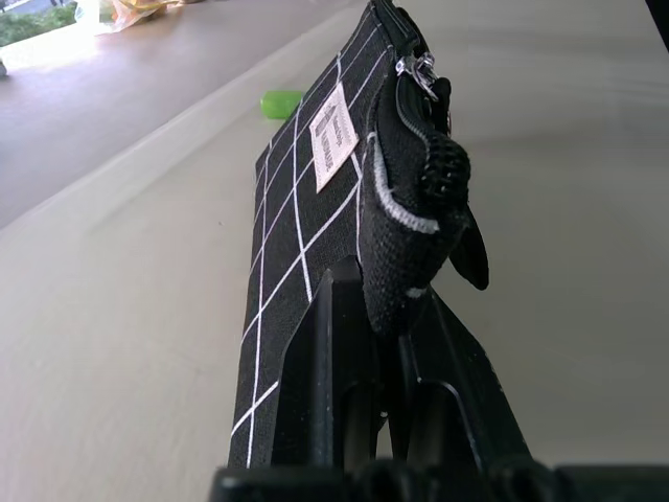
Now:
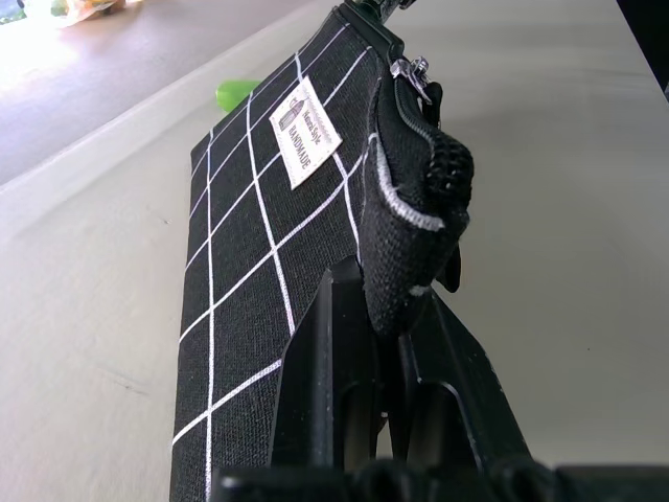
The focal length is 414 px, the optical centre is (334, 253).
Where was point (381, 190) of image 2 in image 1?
on the gripper
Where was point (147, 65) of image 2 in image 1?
[191, 70]
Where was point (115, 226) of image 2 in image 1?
[173, 224]
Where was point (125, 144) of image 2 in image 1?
[177, 148]
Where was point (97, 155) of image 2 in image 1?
[152, 157]
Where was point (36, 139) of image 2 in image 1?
[96, 142]
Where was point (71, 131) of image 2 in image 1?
[127, 134]
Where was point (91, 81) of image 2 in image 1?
[140, 86]
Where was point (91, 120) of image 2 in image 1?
[144, 124]
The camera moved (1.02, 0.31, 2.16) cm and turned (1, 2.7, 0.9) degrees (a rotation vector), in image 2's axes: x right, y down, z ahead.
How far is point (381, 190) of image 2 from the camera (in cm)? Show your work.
Match in image 1: it moves with the camera, so can't triangulate
Depth ≈ 6.3 cm
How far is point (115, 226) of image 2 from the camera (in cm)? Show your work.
Match in image 1: (173, 224)
Lens distortion: small
Corrected for the turn = (173, 224) rotated by (-1, -2.7, -0.9) degrees = (150, 233)
Disparity in x = 150 − 115 = 35 px
Pixels from centre = 150 − 334 = -184 px
Depth = (focal length × move right − pixels from centre × move ahead) / disparity = (414 × 1.02 − (-184) × 2.16) / 35 = (422.28 − (-397.44)) / 35 = 819.72 / 35 = 23.4 cm
